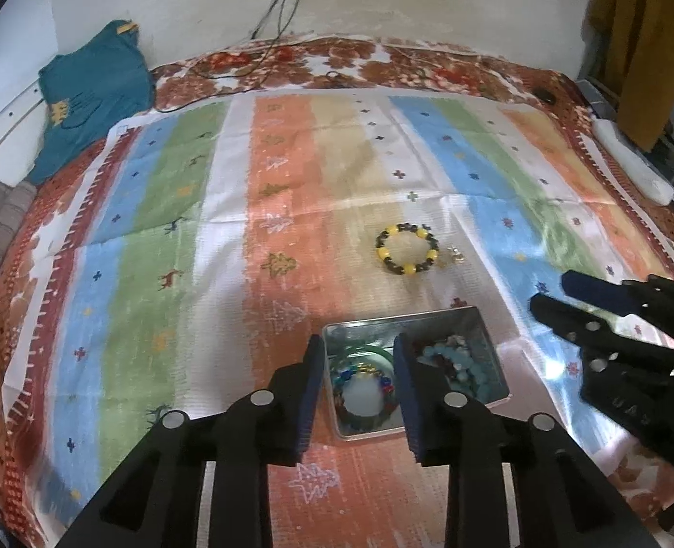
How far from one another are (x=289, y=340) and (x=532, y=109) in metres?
0.960

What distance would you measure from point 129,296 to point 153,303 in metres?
0.042

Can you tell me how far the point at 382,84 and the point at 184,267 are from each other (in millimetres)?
677

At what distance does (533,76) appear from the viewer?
29.53 inches

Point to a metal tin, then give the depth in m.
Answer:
[493,354], 0.215 m

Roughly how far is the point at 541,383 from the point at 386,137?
46.7 cm

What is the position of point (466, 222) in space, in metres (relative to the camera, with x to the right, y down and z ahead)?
(0.182, -0.074, 0.386)

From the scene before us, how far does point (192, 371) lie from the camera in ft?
0.836

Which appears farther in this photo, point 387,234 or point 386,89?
point 386,89

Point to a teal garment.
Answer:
[90,93]

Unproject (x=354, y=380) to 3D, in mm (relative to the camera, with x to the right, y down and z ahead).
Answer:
(16, 100, 266)

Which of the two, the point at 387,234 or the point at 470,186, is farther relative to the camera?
the point at 470,186

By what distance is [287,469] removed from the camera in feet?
0.691

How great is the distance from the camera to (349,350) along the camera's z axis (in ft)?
0.811

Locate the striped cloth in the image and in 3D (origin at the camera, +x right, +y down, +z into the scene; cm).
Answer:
[160, 223], at (-25.2, -7.0, 36.5)

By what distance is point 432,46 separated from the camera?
2.488 feet

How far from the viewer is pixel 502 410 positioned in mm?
236

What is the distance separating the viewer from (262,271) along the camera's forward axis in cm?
33.2

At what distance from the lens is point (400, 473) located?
8.27 inches

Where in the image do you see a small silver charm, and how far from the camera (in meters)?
[456,256], 0.350 meters
